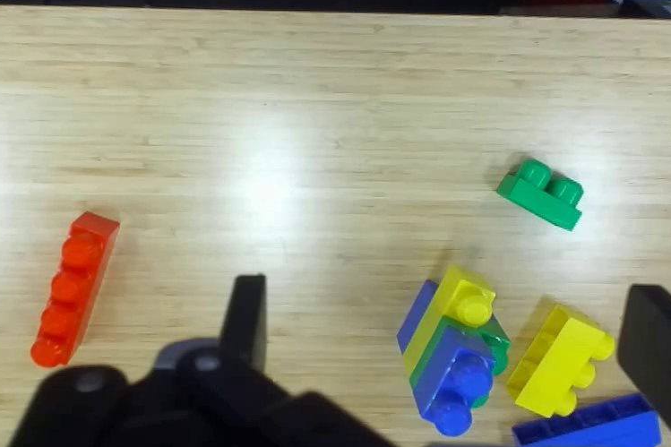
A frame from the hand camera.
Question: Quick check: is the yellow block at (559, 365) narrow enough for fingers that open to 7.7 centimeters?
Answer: Yes.

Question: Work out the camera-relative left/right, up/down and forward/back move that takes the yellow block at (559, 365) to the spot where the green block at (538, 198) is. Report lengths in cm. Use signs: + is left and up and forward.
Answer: +3.3, +14.6, -4.7

